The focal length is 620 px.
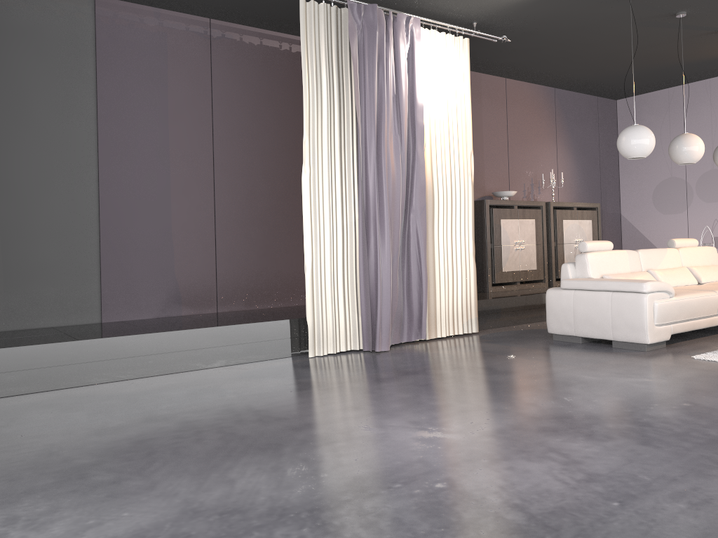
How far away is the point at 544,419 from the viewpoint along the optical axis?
2.96 meters

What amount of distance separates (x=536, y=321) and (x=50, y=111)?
5.06m

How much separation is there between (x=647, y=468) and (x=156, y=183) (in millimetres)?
4381

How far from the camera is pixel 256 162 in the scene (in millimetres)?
5932

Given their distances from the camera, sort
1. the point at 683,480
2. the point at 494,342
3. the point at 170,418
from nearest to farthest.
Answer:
the point at 683,480, the point at 170,418, the point at 494,342

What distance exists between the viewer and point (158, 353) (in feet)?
14.2

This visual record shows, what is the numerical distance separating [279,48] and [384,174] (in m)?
1.95

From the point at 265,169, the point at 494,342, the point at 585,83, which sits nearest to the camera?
the point at 494,342

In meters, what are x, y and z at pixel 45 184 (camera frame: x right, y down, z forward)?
(-2.46, -0.42, 4.89)

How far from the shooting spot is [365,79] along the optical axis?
16.7ft

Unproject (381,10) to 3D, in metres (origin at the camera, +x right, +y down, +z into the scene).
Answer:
(0.18, -1.91, 5.20)

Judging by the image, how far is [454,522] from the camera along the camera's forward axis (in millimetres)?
1881

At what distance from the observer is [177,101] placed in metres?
5.50

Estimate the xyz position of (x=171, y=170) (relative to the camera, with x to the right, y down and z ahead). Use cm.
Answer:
(-165, -60, 545)

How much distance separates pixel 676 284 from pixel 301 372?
3.76 m

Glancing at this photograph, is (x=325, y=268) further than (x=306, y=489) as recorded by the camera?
Yes

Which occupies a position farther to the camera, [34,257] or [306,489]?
[34,257]

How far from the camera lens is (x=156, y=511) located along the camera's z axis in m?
2.03

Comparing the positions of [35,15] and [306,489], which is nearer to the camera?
[306,489]

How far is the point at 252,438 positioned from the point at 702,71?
7.77 meters

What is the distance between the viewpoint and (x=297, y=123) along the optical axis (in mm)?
6201

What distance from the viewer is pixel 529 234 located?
7.56 m

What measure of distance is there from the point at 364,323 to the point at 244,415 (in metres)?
1.97
